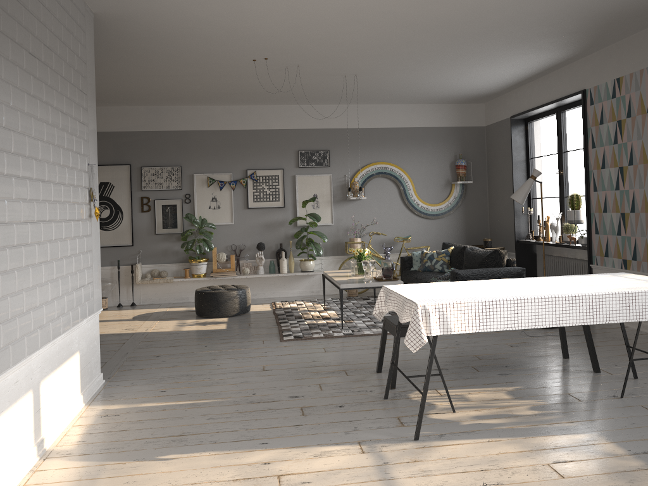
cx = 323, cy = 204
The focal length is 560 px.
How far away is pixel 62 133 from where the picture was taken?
367 centimetres

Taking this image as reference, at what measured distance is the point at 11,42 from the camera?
114 inches

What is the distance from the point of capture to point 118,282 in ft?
27.2

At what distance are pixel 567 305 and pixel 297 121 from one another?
6148mm

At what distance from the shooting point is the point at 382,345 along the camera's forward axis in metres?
4.50

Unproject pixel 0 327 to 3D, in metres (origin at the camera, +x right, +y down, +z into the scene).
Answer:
(-1.55, 0.59, 2.68)

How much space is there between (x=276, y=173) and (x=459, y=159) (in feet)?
9.69

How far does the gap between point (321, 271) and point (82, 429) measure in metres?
5.33

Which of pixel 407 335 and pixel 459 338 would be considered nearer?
pixel 407 335

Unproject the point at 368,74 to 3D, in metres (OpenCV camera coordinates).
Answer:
(0.55, -1.62, 6.96)

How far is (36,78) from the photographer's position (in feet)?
10.7

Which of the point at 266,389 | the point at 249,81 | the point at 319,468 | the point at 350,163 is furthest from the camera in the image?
the point at 350,163

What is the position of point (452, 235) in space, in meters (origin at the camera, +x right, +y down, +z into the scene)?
(2.10, 0.51, 9.13)

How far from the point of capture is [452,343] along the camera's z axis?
5414 mm

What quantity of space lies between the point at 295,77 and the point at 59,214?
4038mm

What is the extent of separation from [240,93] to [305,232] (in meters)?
2.38

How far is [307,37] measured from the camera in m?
5.38

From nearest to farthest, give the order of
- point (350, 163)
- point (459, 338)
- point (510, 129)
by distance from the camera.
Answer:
1. point (459, 338)
2. point (510, 129)
3. point (350, 163)

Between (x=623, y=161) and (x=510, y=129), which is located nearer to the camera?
(x=623, y=161)

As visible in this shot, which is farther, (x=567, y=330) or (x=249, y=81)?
(x=249, y=81)

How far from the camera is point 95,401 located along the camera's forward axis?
4054mm

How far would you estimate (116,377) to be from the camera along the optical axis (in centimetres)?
465

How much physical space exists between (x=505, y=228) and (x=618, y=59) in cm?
332
